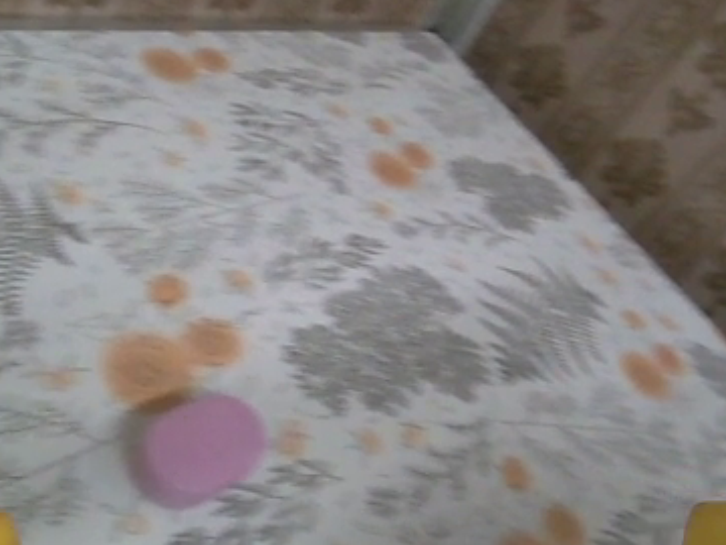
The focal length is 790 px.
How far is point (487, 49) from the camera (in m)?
0.85
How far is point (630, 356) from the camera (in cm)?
57.8
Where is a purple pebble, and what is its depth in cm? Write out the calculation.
Position in the image: (194, 447)
Opposite edges: (140, 476), (261, 420)
Size in pixels = sqrt((261 - 140)**2 + (476 - 420)**2) = 133 px
Real size ~ 6.1 cm
Distance from the camera = focal length * real size / size in pixels = 790 * 6.1 / 133 = 36.2 cm
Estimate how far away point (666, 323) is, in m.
0.63
